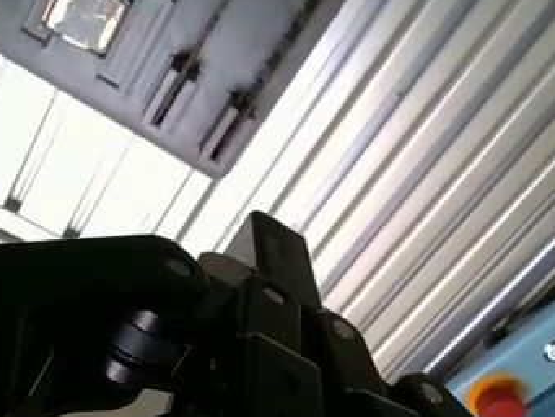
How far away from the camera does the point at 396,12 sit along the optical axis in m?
0.35

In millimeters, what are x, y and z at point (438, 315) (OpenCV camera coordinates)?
(108, 72, 437)

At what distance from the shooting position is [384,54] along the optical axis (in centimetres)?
35.9

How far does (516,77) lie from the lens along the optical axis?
36.8 cm

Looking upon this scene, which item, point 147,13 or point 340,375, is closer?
point 340,375

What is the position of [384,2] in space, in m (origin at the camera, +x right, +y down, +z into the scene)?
(0.055, -0.105, 0.348)

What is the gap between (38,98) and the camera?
358mm

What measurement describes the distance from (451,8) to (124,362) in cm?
30.1

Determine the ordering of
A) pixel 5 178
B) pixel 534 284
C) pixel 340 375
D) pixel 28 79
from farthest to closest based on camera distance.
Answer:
1. pixel 534 284
2. pixel 5 178
3. pixel 28 79
4. pixel 340 375

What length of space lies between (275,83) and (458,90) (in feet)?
0.33

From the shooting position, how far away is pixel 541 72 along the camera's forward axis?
0.37 metres

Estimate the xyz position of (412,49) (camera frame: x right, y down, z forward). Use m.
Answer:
(0.071, -0.084, 0.359)

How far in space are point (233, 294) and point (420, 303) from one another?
1.104 ft

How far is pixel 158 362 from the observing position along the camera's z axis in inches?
4.12

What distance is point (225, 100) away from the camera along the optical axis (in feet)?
1.17

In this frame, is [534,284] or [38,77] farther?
[534,284]

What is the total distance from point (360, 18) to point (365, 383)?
10.86 inches

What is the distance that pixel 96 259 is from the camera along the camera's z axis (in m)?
0.10

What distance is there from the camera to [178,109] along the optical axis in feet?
1.13

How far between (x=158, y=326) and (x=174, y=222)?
0.973 ft

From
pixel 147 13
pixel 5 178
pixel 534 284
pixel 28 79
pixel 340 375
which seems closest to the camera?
pixel 340 375
